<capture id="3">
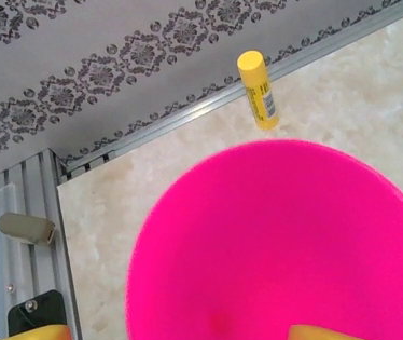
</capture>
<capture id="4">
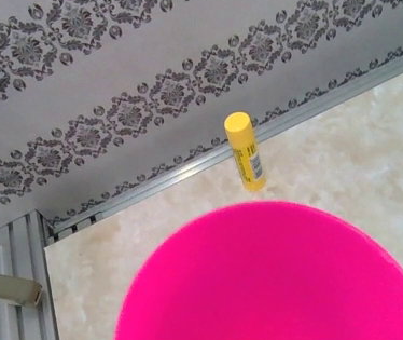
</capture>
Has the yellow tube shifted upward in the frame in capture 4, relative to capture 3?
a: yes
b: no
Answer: b: no
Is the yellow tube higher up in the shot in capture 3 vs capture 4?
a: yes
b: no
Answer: a: yes
